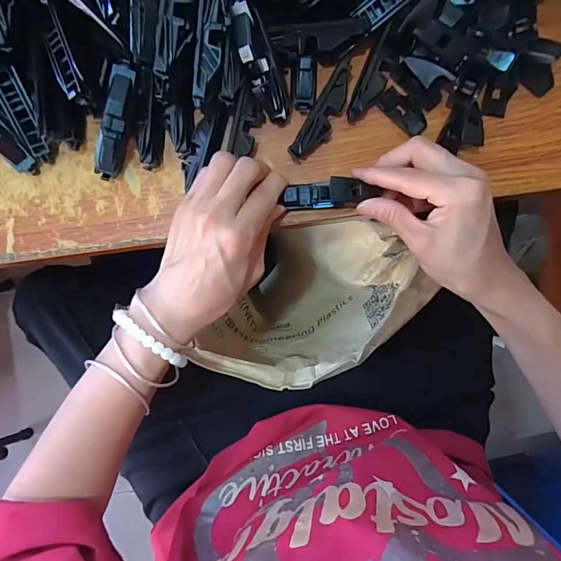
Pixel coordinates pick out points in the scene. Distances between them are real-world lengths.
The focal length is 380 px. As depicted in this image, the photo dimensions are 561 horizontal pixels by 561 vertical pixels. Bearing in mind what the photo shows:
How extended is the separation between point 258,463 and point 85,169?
28.2 cm

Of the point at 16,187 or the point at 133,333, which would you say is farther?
the point at 16,187

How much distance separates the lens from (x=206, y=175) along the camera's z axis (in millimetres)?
250

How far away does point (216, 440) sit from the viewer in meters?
0.390

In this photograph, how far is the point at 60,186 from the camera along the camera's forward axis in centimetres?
29.3

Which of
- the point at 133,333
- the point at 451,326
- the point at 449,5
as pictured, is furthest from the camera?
the point at 451,326

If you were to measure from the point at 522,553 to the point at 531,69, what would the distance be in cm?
31.8

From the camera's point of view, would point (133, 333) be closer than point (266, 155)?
Yes

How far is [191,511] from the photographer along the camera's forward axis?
1.018ft

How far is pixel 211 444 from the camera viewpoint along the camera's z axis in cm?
38.7

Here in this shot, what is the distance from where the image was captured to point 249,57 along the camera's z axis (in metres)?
0.259

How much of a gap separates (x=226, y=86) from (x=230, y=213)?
10.0 cm

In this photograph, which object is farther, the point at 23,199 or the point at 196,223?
the point at 23,199

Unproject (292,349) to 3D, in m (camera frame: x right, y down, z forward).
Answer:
(0.017, 0.092, 0.505)

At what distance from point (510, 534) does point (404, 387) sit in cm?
26.9

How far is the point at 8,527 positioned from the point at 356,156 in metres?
0.334

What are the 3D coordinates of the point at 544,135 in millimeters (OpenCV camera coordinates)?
(207, -114, 296)

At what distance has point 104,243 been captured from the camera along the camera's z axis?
0.962ft

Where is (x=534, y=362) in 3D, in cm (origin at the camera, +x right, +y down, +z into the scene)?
(17.8, 5.7, 26.6)

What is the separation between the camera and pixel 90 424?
26.0 cm

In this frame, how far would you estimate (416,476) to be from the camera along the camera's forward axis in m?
0.277

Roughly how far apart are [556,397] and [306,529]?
20.2 cm

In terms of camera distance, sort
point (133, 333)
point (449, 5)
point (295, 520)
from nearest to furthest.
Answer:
point (295, 520) < point (133, 333) < point (449, 5)
